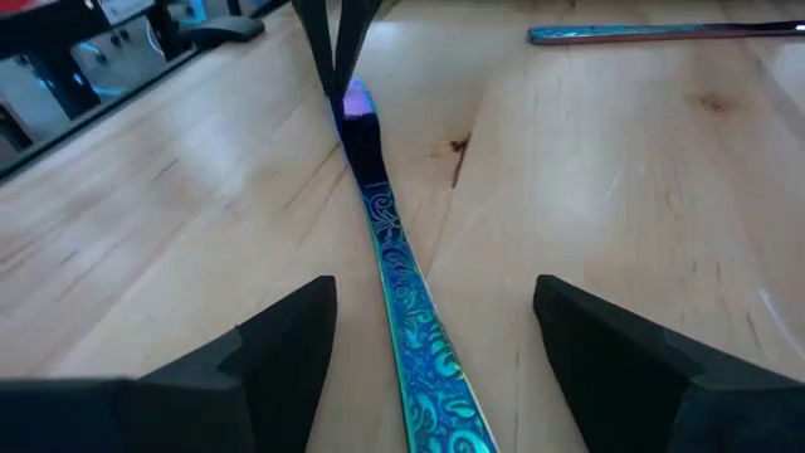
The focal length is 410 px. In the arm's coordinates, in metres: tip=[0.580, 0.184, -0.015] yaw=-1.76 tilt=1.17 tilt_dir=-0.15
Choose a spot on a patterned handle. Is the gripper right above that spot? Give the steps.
Patterned handle: pixel (421, 334)
Going straight down, the gripper lands at: (440, 293)
Error right in the picture ≈ -0.005 m
Error up in the picture ≈ -0.016 m
Picture right, in the arm's axes = (cos(yaw), sin(yaw)) = (cos(-1.76), sin(-1.76)) = (-0.188, -0.982)
Picture up, in the arm's axes = (-sin(yaw), cos(yaw)) = (0.982, -0.188)
Move = error right · picture right + error up · picture up = -0.005 · (-0.188, -0.982) + (-0.016) · (0.982, -0.188) = (-0.015, 0.008) m
New position = tip + move = (0.580, 0.184) + (-0.015, 0.008) = (0.565, 0.192) m
Length of the move = √((-0.015)² + 0.008²) = 0.017 m
Lined up (within 0.02 m)? 0.017 < 0.02, so yes
